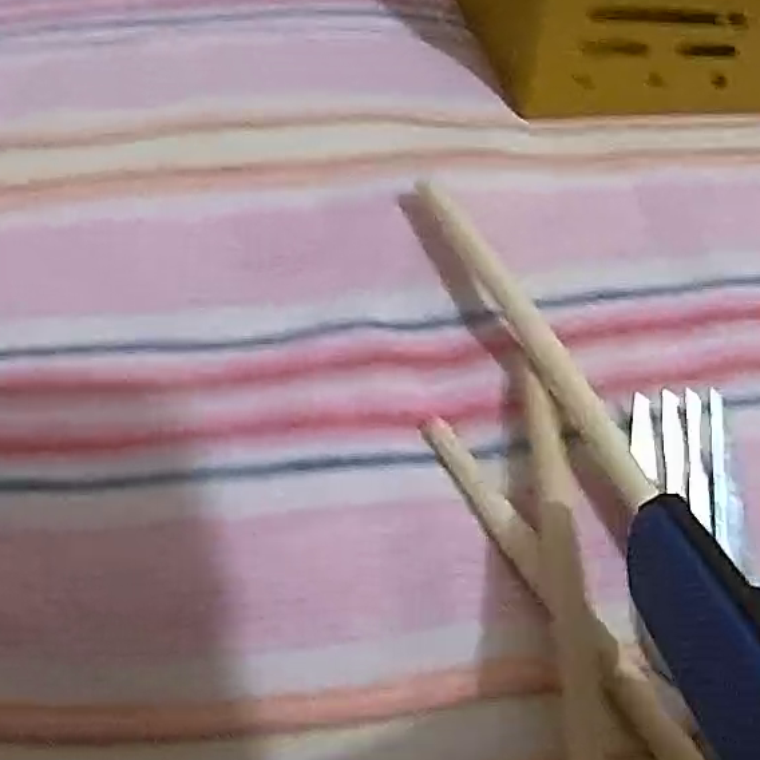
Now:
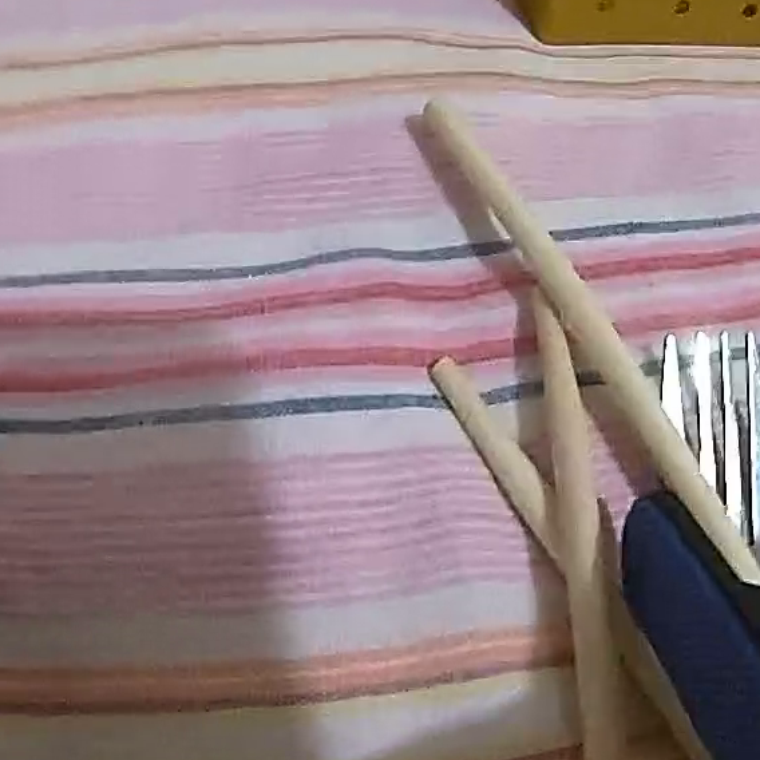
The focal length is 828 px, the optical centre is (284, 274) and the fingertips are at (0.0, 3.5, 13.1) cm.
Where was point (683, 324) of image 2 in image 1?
[654, 383]
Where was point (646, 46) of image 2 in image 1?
[622, 118]
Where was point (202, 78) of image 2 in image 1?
[204, 157]
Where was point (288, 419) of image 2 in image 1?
[290, 476]
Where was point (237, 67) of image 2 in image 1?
[237, 147]
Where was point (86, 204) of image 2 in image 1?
[99, 278]
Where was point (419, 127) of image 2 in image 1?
[410, 204]
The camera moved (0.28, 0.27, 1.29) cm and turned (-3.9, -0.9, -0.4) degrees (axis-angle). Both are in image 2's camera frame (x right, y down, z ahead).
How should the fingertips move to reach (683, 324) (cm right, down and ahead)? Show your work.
In image 1: (654, 383)
Lens distortion: too large to triangulate
Depth ≈ 13.9 cm
Right of the camera ≈ 7.3 cm
Down from the camera ≈ 0.9 cm
From the fingertips = (right, down, depth) - fingertips = (7.3, 0.9, 13.9) - (0.0, 3.5, 13.1) = (7.3, -2.6, 0.8) cm
If I closed now, would that point be between the fingertips? no
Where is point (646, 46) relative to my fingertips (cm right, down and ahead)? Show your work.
In image 1: (622, 118)
Lens distortion: too large to triangulate
Depth ≈ 19.3 cm
Right of the camera ≈ 9.3 cm
Down from the camera ≈ -5.9 cm
From the fingertips = (right, down, depth) - fingertips = (9.3, -5.9, 19.3) - (0.0, 3.5, 13.1) = (9.3, -9.4, 6.2) cm
If I closed now, would that point be between the fingertips? no
